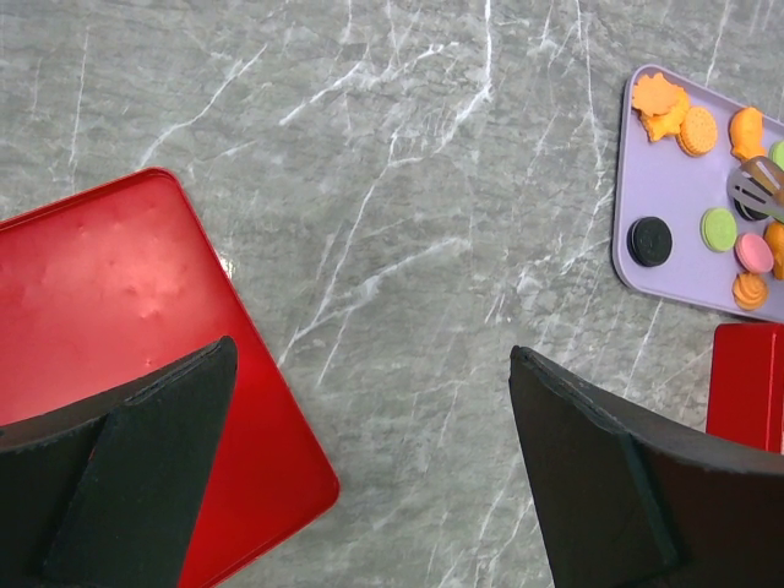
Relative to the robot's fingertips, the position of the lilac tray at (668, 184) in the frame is higher.
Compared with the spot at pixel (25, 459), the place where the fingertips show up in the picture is higher.
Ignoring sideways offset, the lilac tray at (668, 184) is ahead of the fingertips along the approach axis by 30.2 centimeters.
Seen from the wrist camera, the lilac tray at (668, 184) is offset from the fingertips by 27.3 centimeters to the right.
